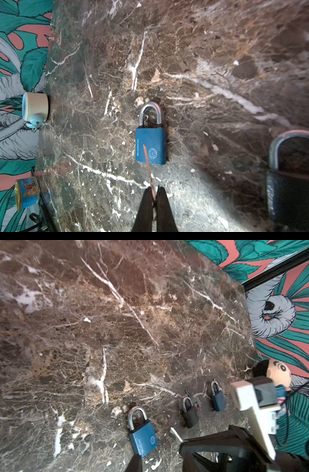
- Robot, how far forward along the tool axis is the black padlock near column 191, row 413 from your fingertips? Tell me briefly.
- Approximately 0.186 m.
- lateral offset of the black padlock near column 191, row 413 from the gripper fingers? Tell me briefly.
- 0.061 m right, roughly.
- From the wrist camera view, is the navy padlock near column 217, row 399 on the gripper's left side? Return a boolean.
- false
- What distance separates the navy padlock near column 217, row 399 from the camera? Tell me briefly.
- Somewhere near 0.389 m.
